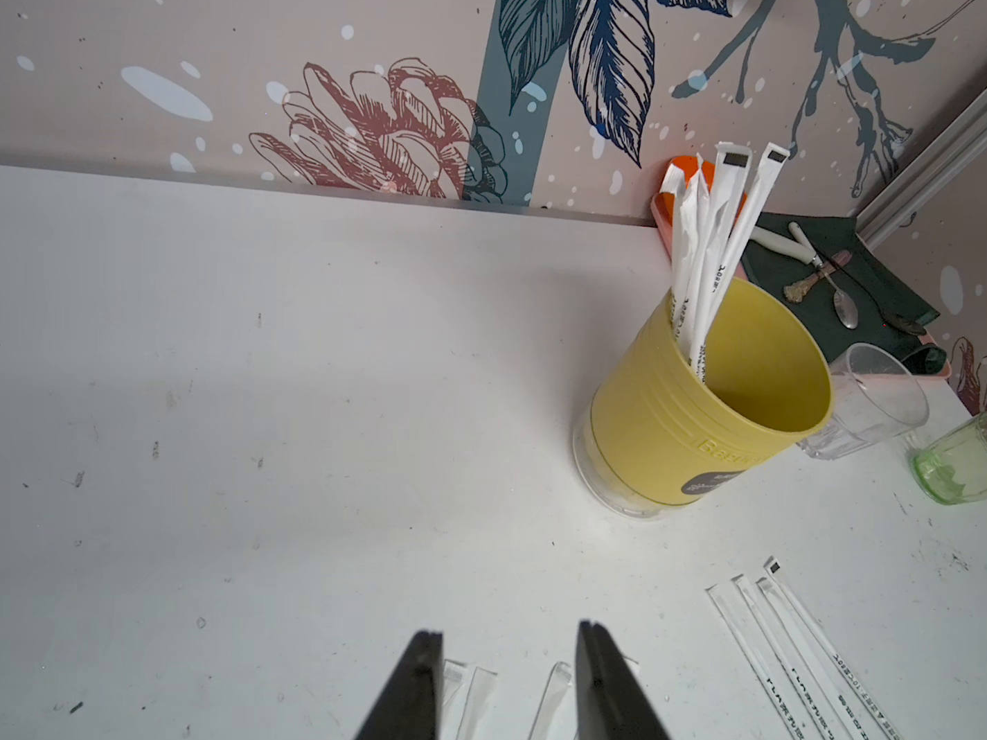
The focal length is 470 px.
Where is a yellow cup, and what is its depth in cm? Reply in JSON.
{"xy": [670, 434], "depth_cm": 28.5}
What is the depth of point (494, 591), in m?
0.319
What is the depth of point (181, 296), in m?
0.367
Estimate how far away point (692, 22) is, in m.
0.486
